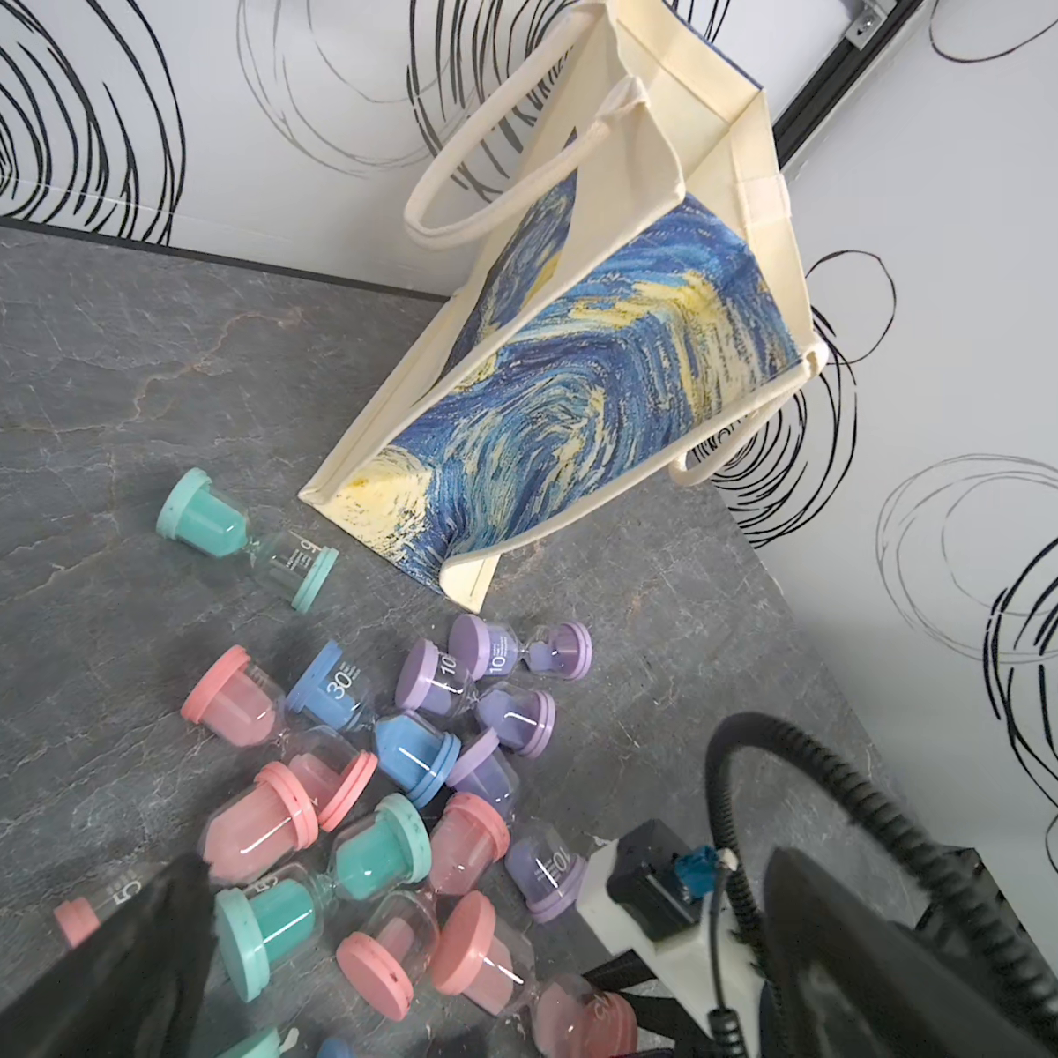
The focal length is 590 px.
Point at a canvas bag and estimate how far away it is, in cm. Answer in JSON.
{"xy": [624, 332], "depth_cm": 33.9}
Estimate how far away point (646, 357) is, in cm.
33.6
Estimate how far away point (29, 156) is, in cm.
43.7
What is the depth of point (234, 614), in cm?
36.7
